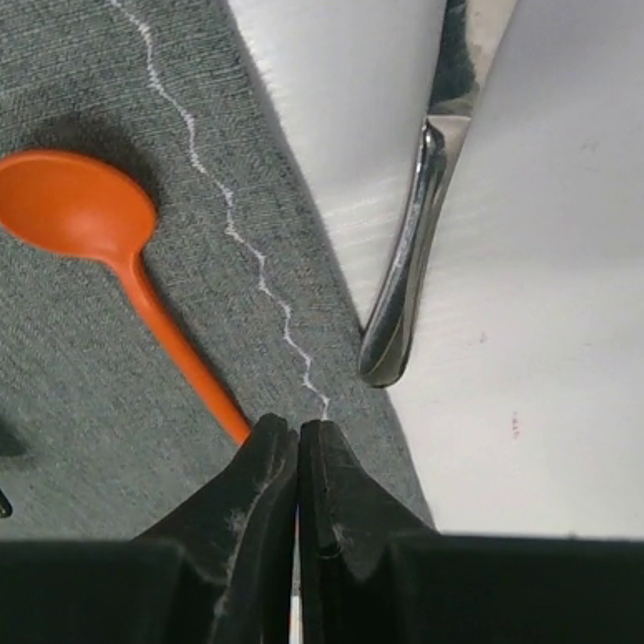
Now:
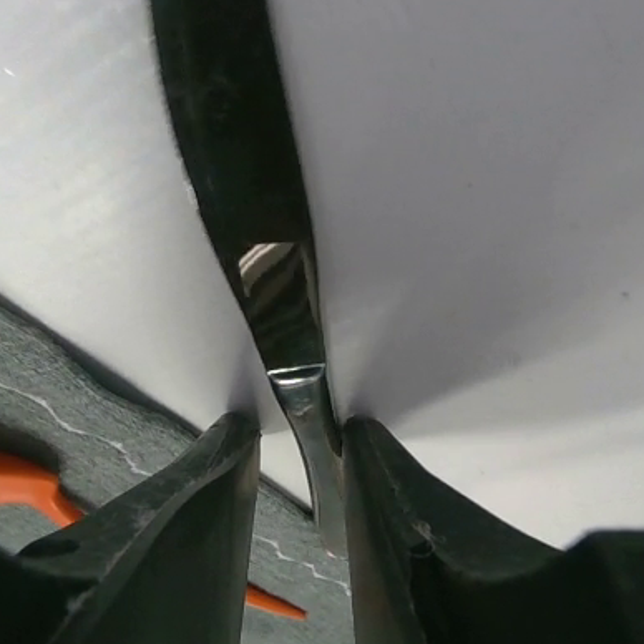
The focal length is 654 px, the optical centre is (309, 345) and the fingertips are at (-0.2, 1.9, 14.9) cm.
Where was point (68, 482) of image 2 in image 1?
[150, 247]
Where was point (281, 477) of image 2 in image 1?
[350, 266]
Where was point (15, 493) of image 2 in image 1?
[105, 246]
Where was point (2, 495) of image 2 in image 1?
[93, 246]
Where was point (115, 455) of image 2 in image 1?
[219, 208]
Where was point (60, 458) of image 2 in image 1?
[161, 209]
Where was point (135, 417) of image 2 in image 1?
[274, 147]
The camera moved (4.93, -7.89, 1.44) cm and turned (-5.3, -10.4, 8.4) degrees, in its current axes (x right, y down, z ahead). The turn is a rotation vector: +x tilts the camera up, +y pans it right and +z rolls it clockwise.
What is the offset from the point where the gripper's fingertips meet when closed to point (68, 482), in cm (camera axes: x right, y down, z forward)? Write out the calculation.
Same point in image 1: (150, 247)
Lens distortion: small
Without the rotation = (150, 247) rotated by (5.3, 10.4, -8.4) degrees = (253, 204)
Disparity in y = 204 - 482 = -278 px
Pixels from centre = 204 - 345 = -141 px
Depth = (focal length · move down - pixels from centre · move ahead) / disparity = (654 · (-7.89) - (-141) · 1.44) / (-278) = (-5160.06 - (-203.04)) / (-278) = -4957.02 / (-278) = 17.8 cm
Right of the camera = (x - centre x) · depth / focal length = (68 - 309) · 17.8 / 654 = -6.6 cm
Down from the camera = (y - centre y) · depth / focal length = (482 - 345) · 17.8 / 654 = 3.7 cm
Offset = (right, down, depth) - fingertips = (-6.6, 3.7, 17.8) - (-0.2, 1.9, 14.9) = (-6.4, 1.8, 2.9) cm
Between the fingers? no
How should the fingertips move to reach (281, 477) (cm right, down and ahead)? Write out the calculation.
Same point in image 1: (350, 266)
Lens distortion: small
Without the rotation = (350, 266) rotated by (5.3, 10.4, -8.4) degrees = (456, 186)
Disparity in y = 186 - 477 = -291 px
Pixels from centre = 186 - 345 = -159 px
Depth = (focal length · move down - pixels from centre · move ahead) / disparity = (654 · (-7.89) - (-159) · 1.44) / (-291) = (-5160.06 - (-228.96)) / (-291) = -4931.1 / (-291) = 16.9 cm
Right of the camera = (x - centre x) · depth / focal length = (281 - 309) · 16.9 / 654 = -0.7 cm
Down from the camera = (y - centre y) · depth / focal length = (477 - 345) · 16.9 / 654 = 3.4 cm
Offset = (right, down, depth) - fingertips = (-0.7, 3.4, 16.9) - (-0.2, 1.9, 14.9) = (-0.5, 1.5, 2.0) cm
Between the fingers? no
